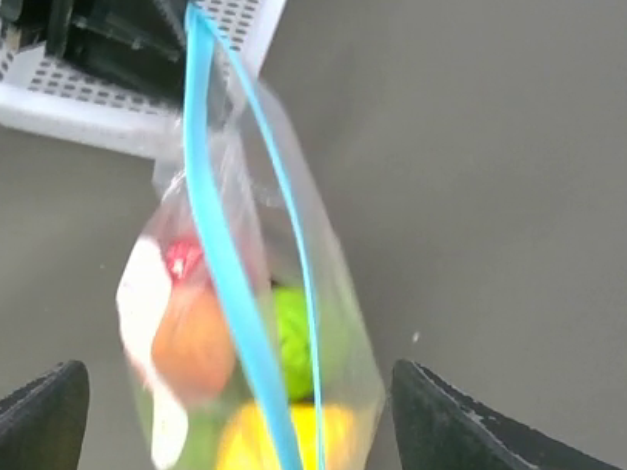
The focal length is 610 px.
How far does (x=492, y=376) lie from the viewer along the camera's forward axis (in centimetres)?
42.6

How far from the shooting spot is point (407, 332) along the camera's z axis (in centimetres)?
43.8

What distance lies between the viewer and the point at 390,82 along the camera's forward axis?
0.537 m

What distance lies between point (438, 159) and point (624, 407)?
0.226 meters

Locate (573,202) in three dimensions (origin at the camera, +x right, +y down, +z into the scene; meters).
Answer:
(0.201, -0.024, 0.492)

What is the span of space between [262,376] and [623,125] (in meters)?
0.444

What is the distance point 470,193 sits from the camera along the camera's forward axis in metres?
0.492

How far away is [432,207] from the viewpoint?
1.589ft

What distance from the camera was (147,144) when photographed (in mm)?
450

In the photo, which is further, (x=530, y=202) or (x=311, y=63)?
(x=311, y=63)

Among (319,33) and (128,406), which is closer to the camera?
(128,406)

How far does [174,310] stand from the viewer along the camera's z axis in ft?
0.945

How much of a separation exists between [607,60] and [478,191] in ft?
0.589

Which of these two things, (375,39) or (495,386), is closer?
(495,386)

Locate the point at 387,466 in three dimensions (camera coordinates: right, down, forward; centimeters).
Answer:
(4.9, 15.4, 39.4)

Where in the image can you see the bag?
[339,364]

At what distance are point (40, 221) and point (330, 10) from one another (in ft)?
1.044

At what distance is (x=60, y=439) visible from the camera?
0.389 feet
